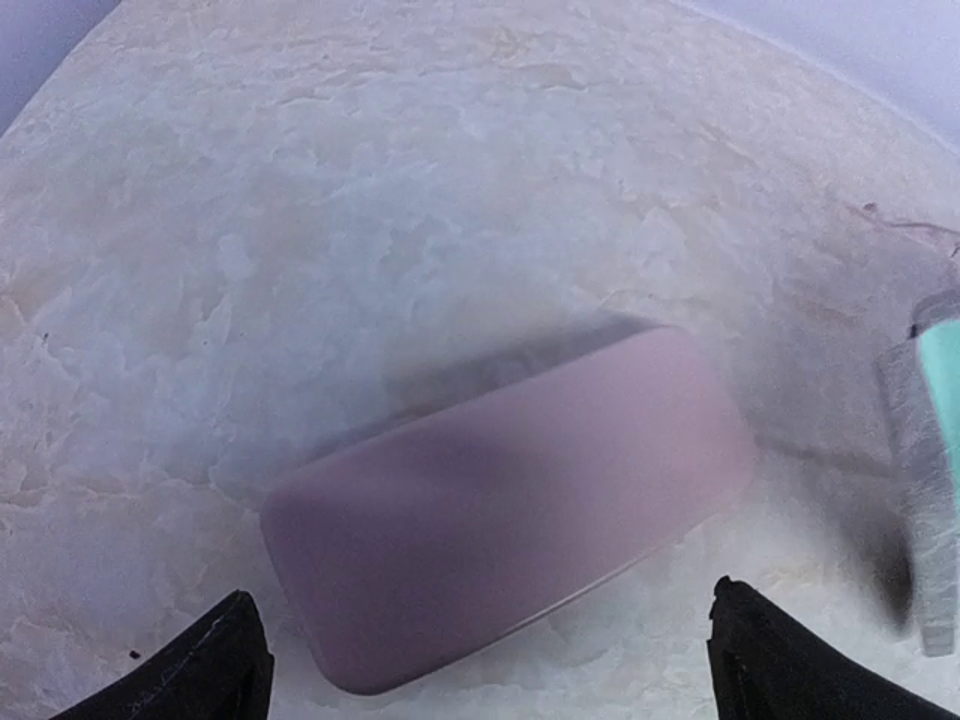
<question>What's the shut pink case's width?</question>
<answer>around 0.066 m</answer>
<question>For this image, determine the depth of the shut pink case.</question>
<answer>around 0.147 m</answer>
